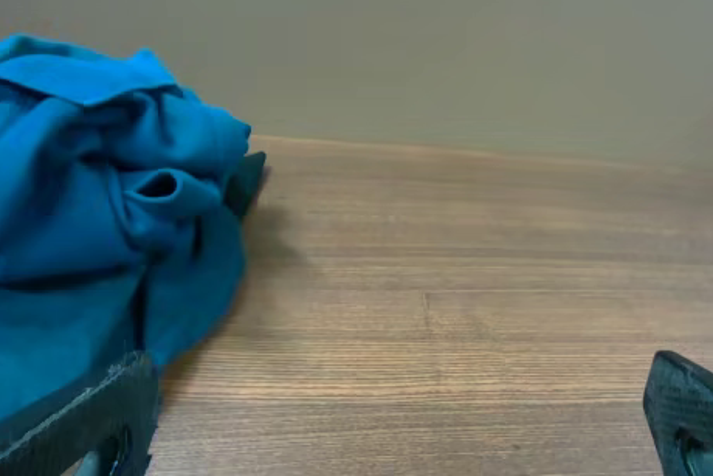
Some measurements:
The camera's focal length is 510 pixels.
**Quick one: fingertip distance to the fabric located at column 76, row 253?
1. 23 centimetres 2. 47 centimetres**
1. 23 centimetres

